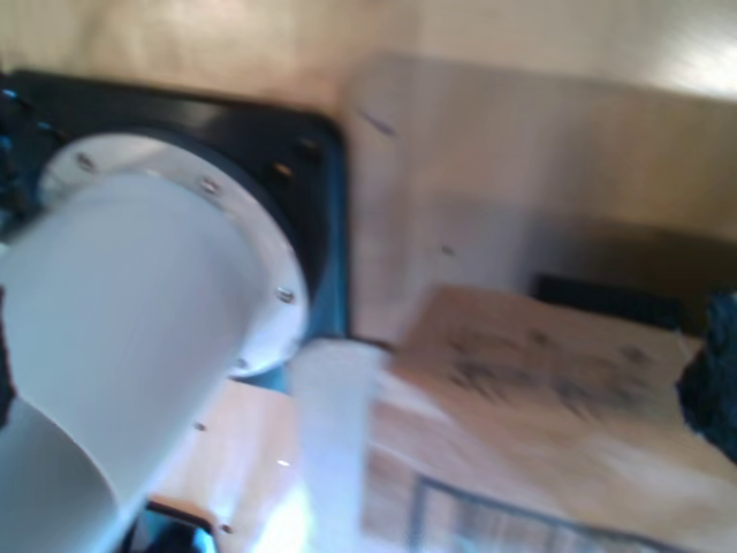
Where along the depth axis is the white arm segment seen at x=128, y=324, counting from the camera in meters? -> 0.215
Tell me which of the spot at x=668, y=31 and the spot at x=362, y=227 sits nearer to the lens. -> spot at x=668, y=31
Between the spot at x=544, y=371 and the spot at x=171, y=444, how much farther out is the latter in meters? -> 0.045
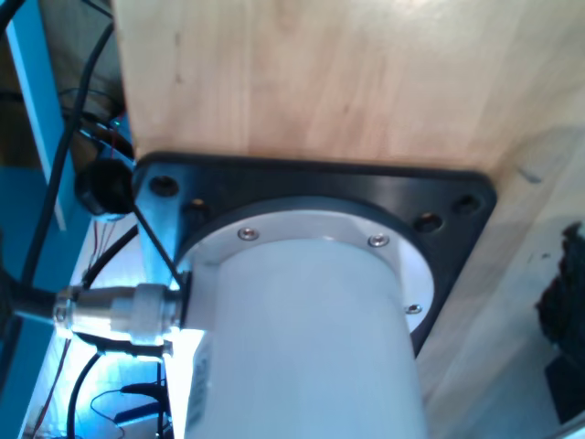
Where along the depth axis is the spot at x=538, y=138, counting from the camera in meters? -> 0.213
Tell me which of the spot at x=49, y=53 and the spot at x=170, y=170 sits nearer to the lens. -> spot at x=170, y=170
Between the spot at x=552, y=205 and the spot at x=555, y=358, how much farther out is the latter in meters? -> 0.085
